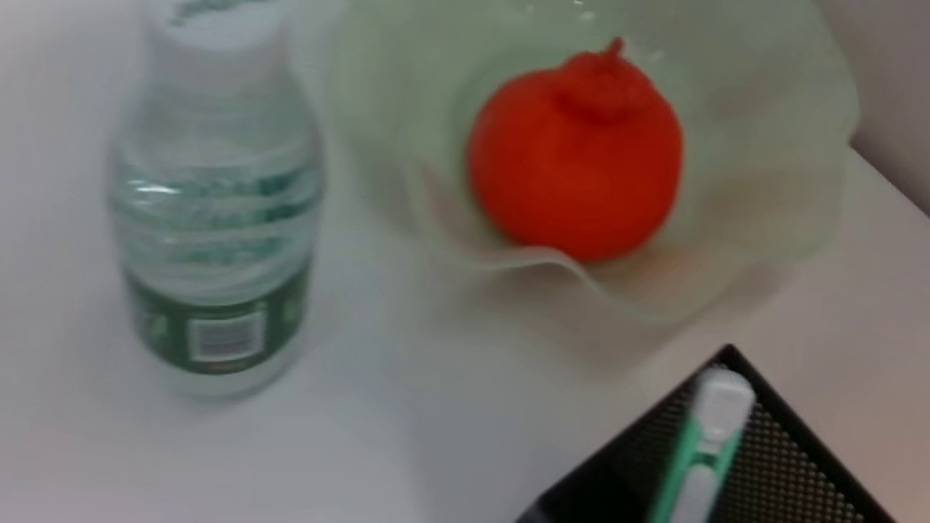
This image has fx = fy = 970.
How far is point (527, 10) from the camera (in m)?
0.455
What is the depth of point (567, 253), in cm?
36.7
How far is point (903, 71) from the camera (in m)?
0.421
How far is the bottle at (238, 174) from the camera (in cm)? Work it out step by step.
Real size ≈ 5.5 cm
Opposite edges: (109, 174), (322, 174)
Size in the image = 322 − 109 = 213 px
Depth = focal length × real size / size in the image = 970 × 5.5 / 213 = 25.0 cm
